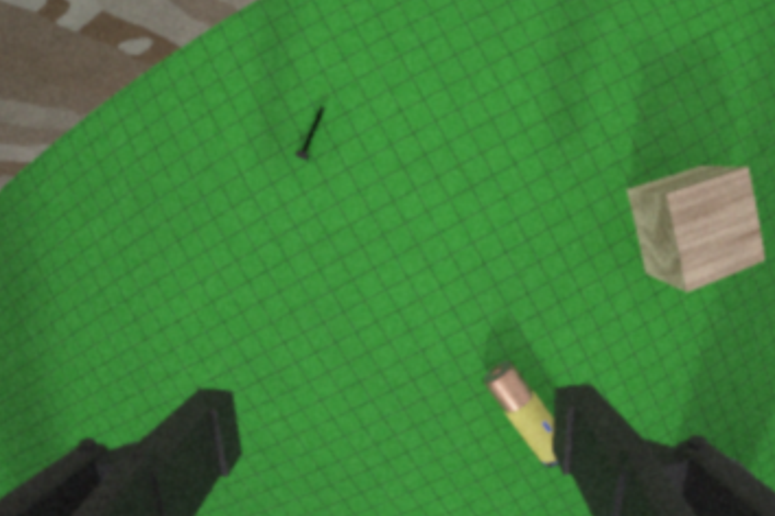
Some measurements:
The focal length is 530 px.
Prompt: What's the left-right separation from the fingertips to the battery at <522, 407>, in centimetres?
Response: right: 4.7 cm

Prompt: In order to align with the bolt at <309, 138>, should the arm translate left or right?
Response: left

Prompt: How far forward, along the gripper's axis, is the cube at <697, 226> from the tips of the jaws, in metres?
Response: 0.023 m

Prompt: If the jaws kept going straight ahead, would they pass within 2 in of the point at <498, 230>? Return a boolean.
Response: false

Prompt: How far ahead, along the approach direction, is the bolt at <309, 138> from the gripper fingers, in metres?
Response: 0.055 m

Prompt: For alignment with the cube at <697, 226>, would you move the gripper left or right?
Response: right

